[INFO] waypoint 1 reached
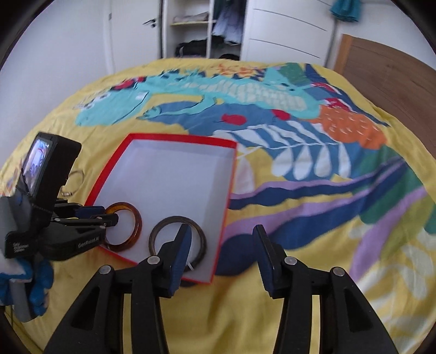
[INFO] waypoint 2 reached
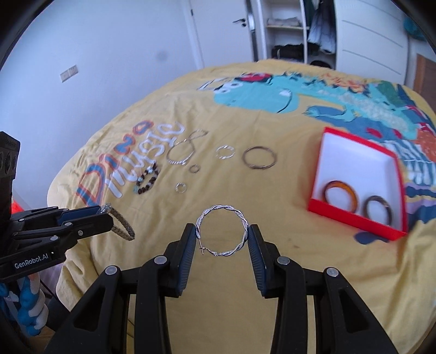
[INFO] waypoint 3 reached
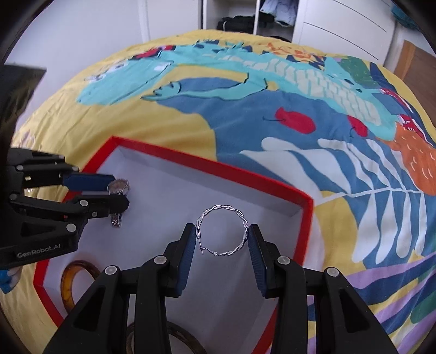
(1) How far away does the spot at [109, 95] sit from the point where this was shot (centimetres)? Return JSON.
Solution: {"result_cm": 27}
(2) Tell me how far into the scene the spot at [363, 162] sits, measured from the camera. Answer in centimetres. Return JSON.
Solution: {"result_cm": 17}
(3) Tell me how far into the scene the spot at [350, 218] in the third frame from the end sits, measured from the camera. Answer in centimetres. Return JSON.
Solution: {"result_cm": 22}
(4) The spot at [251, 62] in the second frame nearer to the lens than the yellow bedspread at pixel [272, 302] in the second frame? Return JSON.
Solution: {"result": false}
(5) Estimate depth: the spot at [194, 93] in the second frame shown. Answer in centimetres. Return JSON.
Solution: {"result_cm": 65}
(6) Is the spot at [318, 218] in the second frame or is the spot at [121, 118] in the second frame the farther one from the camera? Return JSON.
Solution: {"result": "spot at [121, 118] in the second frame"}
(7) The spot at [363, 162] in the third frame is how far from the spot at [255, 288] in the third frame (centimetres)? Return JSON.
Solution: {"result_cm": 21}
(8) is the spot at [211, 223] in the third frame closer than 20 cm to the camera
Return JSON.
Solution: {"result": true}
